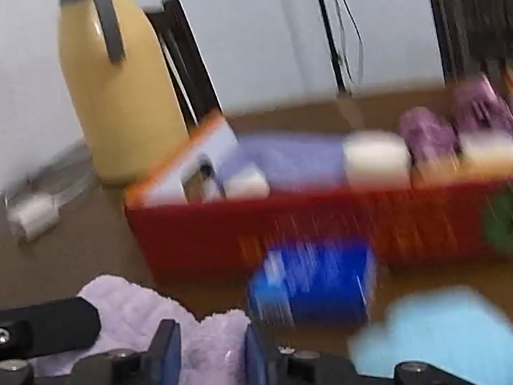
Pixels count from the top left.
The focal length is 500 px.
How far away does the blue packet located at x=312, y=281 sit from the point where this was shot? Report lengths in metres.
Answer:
0.301 metres
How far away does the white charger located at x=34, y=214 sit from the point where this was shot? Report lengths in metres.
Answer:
0.579 metres
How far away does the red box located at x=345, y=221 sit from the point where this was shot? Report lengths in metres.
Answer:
0.318 metres
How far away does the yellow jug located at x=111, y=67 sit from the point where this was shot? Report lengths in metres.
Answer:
0.593 metres
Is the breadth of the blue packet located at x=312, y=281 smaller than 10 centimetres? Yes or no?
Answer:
yes
